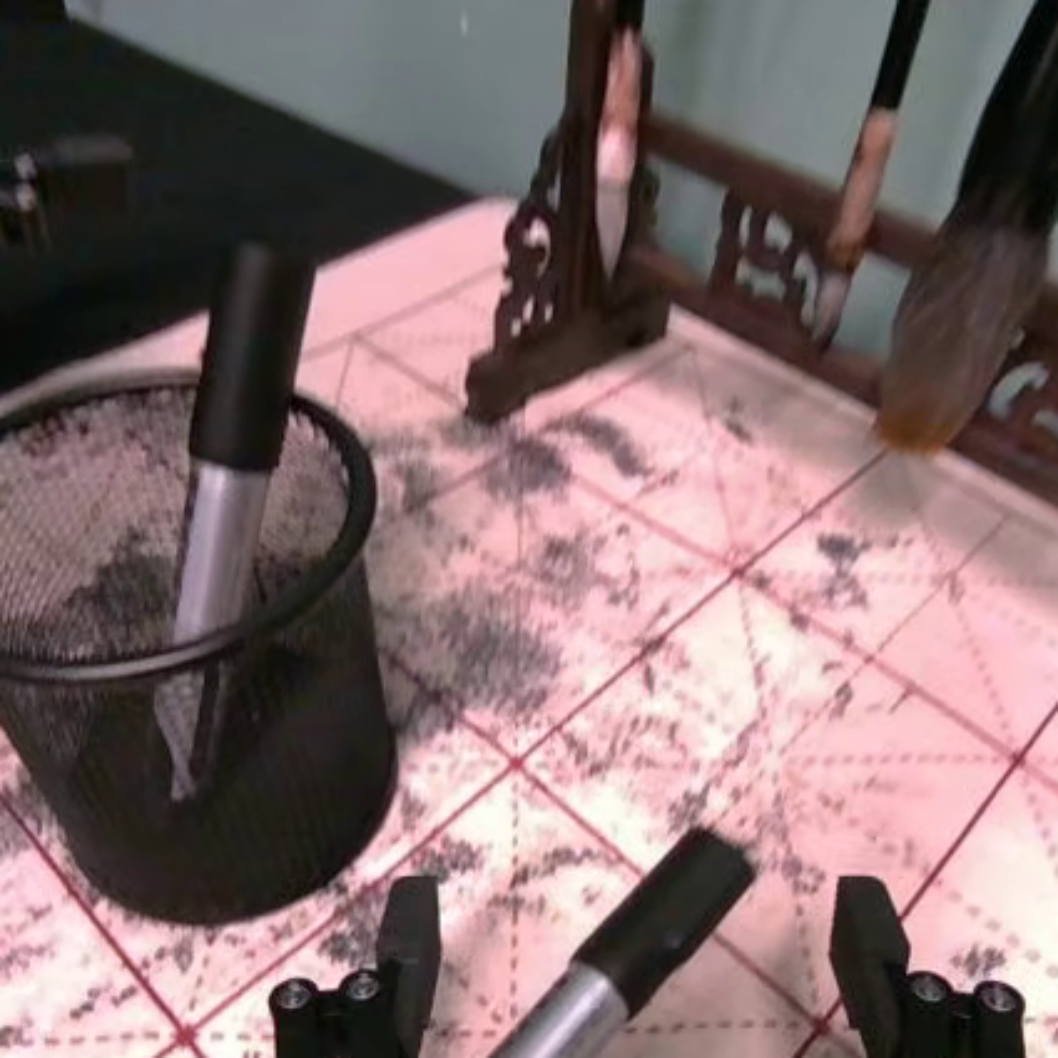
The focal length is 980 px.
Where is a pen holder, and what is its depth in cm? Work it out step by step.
Location: (36, 541)
Edges: (40, 405), (359, 850)
Apparent span = √((359 − 40)² + (850 − 405)²) = 548 px
Actual span ≈ 12.7 cm
Distance = focal length × actual span ÷ apparent span = 980 × 12.7 ÷ 548 = 22.7 cm
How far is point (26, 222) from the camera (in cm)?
24.8
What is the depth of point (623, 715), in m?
0.280
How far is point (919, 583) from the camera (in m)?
0.323
